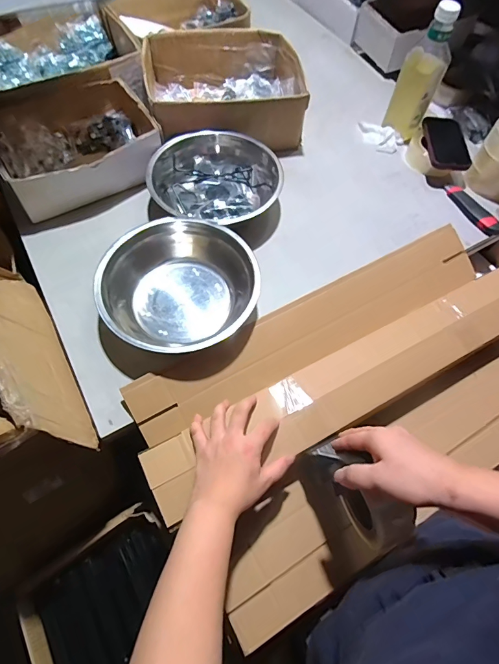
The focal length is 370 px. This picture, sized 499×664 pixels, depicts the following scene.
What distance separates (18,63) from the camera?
0.881 meters

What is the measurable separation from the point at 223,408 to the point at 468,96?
1.137m

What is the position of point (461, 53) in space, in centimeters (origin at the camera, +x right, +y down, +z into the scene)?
(59.9, -78.7, 105.2)

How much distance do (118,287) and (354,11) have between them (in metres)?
1.094

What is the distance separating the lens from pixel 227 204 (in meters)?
0.684

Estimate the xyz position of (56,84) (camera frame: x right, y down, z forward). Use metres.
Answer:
(-0.397, -0.511, 0.768)

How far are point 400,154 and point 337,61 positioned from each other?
430mm

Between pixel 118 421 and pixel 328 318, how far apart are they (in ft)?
1.277

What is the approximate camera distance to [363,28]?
1.035 metres

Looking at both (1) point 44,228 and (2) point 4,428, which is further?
(1) point 44,228

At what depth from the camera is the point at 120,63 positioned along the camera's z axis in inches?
31.12

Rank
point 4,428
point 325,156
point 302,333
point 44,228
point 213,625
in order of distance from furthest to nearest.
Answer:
1. point 325,156
2. point 44,228
3. point 302,333
4. point 4,428
5. point 213,625

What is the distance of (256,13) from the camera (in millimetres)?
1306

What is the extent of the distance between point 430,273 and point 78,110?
0.805 meters

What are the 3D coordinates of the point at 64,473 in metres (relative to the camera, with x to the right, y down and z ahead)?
(-0.338, 0.259, 0.681)

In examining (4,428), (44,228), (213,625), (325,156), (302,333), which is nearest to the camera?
(213,625)

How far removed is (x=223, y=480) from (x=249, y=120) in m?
0.721

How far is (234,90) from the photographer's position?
92.9 cm

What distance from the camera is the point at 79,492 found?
27.08 inches

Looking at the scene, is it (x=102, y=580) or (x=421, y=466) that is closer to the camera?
(x=421, y=466)

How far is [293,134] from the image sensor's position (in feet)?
2.697

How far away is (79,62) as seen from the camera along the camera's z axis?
0.934 meters
